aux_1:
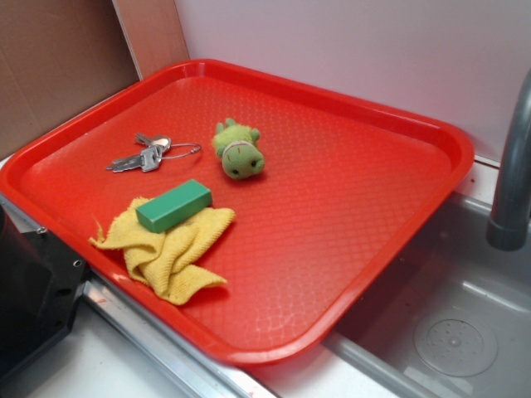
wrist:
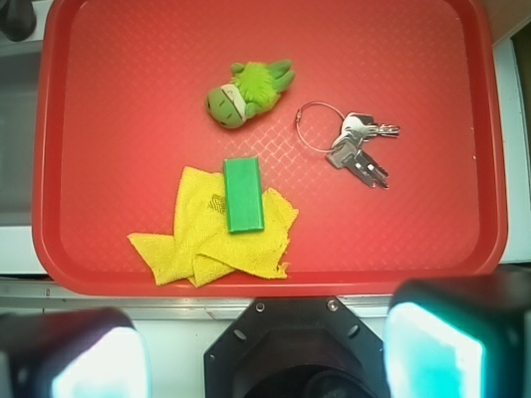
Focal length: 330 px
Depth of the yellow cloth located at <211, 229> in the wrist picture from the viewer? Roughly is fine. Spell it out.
Two hundred sixty-six millimetres

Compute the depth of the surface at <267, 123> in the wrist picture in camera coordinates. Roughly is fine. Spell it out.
Two hundred ninety-one millimetres

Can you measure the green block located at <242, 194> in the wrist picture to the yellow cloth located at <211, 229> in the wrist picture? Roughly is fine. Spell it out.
Thirty-eight millimetres

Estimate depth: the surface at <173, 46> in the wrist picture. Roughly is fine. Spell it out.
Two hundred ninety-seven millimetres

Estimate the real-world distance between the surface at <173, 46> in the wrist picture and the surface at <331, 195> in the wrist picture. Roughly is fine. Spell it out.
One hundred ninety-five millimetres

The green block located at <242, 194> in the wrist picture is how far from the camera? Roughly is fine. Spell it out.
Two hundred sixty-two millimetres

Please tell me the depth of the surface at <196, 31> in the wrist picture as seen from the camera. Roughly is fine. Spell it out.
Two hundred ninety-nine millimetres

